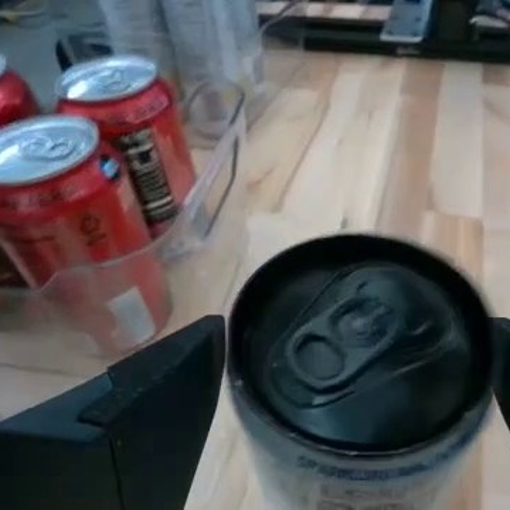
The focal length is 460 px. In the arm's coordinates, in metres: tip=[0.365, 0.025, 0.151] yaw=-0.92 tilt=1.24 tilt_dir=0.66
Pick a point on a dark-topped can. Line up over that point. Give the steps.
Dark-topped can: pixel (357, 347)
Where the gripper would land: (358, 339)
Offset right in the image ≈ -0.001 m
Offset up in the image ≈ -0.011 m
Image right, in the arm's axes = (cos(yaw), sin(yaw)) = (cos(-0.92), sin(-0.92)) = (0.606, -0.796)
Image up, in the arm's axes = (-sin(yaw), cos(yaw)) = (0.796, 0.606)
Move = offset right × image right + offset up × image up = -0.001 × (0.606, -0.796) + (-0.011) × (0.796, 0.606) = (-0.009, -0.006) m
Goal = tip + move = (0.365, 0.025) + (-0.009, -0.006) = (0.356, 0.019) m
Length of the move = √((-0.009)² + (-0.006)²) = 0.011 m
Lined up to begin with (within 0.02 m)? 0.011 < 0.02, so yes
